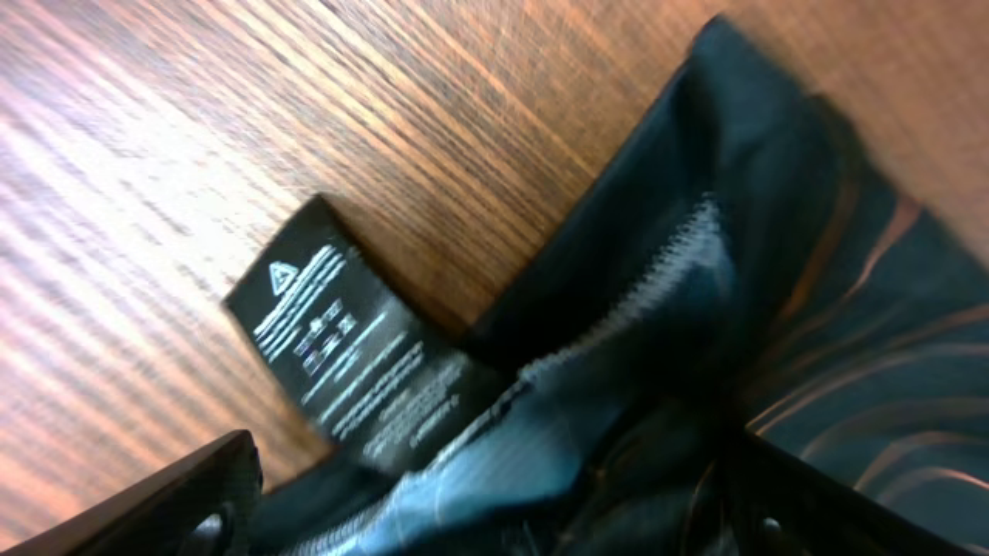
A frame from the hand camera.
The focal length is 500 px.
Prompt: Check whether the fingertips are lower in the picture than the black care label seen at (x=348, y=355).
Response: yes

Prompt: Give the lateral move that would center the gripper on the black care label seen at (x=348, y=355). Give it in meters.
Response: left by 0.03 meters

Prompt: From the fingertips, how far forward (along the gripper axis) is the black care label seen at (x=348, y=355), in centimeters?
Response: 1 centimeter

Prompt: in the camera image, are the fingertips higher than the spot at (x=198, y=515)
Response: yes

